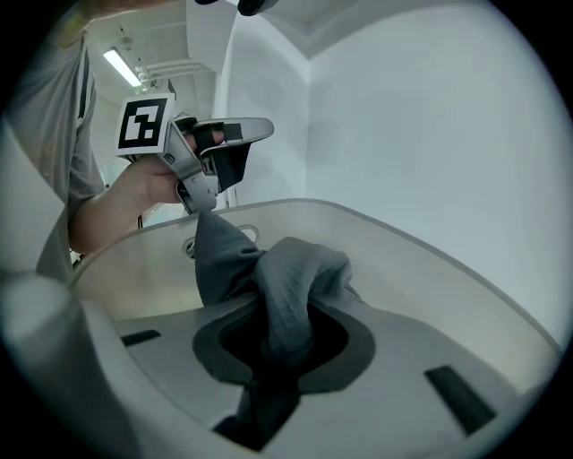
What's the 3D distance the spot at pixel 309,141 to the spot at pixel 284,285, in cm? 34.8
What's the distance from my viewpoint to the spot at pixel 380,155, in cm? 17.8
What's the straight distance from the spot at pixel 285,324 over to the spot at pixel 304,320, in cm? 1.3
